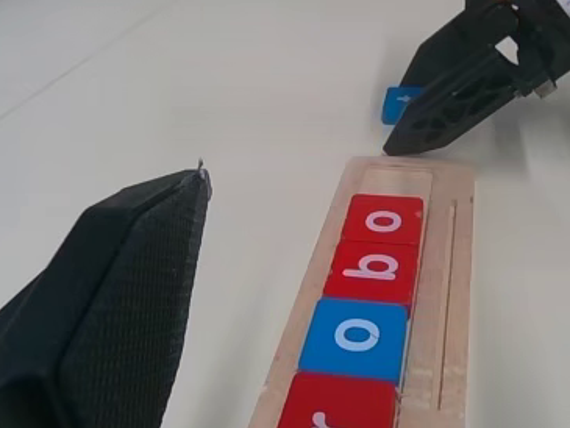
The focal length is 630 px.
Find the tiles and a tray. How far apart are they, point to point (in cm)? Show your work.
Tiles: pixel (356, 338), depth ≈ 18.0 cm
Tray: pixel (436, 374), depth ≈ 17.3 cm
Difference across the image ≈ 2.3 cm
Depth difference = 18.0 − 17.3 = 0.7 cm
Distance = √(difference across the image² + depth difference²) = √(2.3² + 0.7²) = 2.4 cm
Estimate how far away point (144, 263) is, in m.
0.076
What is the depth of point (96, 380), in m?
0.064
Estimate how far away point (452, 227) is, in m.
0.235
